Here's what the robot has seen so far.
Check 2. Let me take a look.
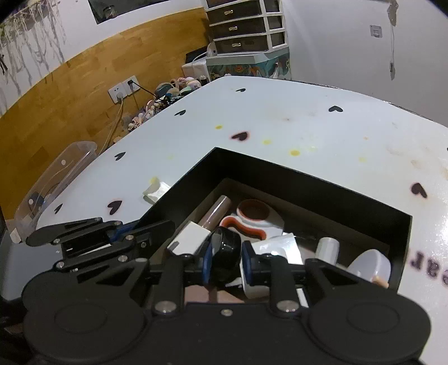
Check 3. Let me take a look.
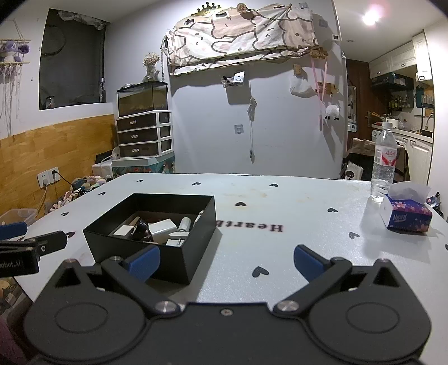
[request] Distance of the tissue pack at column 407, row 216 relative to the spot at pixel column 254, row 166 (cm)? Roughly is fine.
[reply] 105
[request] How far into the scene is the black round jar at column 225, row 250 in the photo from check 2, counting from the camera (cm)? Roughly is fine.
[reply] 15
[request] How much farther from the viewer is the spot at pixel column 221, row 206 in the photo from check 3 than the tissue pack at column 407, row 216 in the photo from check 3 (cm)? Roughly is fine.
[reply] 20
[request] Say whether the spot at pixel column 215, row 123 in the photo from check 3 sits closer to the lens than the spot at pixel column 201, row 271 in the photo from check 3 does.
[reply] no
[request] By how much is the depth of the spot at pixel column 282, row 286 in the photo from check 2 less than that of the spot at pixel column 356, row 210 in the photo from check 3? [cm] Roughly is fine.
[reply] 39
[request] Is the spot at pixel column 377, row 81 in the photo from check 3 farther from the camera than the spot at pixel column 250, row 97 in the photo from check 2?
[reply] yes
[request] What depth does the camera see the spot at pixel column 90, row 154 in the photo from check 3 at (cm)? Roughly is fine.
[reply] 126
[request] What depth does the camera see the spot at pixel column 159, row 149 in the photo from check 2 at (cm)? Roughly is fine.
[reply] 38
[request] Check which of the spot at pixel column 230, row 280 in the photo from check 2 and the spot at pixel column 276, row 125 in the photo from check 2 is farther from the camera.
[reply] spot at pixel column 276, row 125 in the photo from check 2
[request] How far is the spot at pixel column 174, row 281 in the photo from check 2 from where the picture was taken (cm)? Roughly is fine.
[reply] 7
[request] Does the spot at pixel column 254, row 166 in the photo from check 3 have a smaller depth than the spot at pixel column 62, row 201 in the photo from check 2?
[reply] no
